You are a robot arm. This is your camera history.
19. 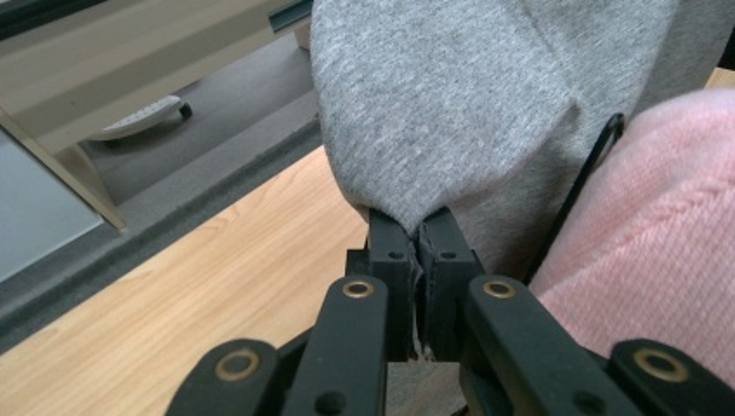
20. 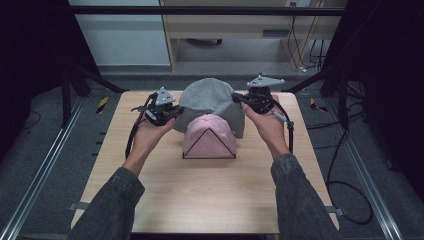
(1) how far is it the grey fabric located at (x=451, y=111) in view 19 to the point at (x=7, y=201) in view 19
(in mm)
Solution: 1345 millimeters.
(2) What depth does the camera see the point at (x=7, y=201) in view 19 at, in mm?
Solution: 1008 millimeters.
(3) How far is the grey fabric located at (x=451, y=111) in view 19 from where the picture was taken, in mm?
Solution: 105 millimeters.
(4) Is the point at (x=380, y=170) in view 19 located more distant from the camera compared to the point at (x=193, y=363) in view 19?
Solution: No.
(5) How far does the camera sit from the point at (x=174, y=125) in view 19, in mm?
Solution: 1624 millimeters.
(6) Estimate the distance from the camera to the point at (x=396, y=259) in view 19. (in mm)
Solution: 85 millimeters.
